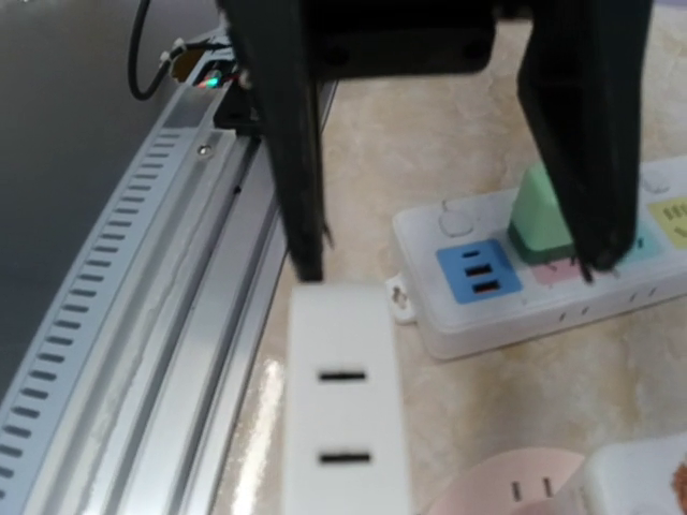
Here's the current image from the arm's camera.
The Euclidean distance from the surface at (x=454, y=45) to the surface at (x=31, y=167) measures 35.2 cm.
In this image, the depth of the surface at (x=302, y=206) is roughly 9.5 cm.
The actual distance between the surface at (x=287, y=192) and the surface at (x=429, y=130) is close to 29.9 cm.
